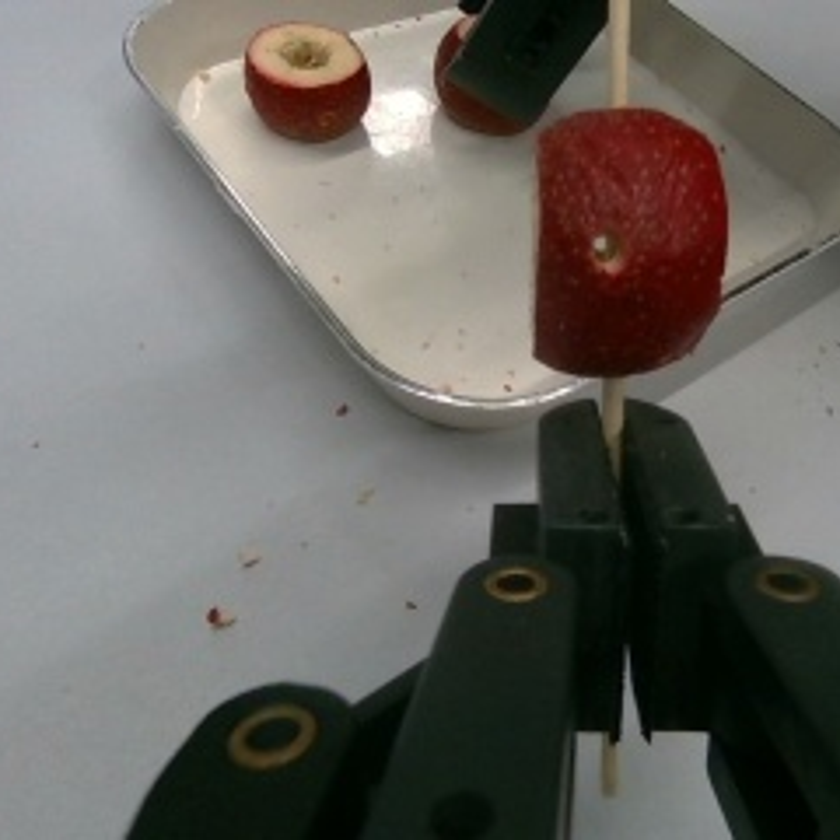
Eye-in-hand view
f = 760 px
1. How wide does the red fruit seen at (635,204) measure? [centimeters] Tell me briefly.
To fit around the red fruit seen at (635,204), the fingers should spread 2.0 cm.
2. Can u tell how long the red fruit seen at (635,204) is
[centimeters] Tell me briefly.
The estimate for the length of the red fruit seen at (635,204) is 2.8 cm.
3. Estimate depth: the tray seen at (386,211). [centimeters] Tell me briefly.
From the lens, the tray seen at (386,211) is about 18.1 cm away.
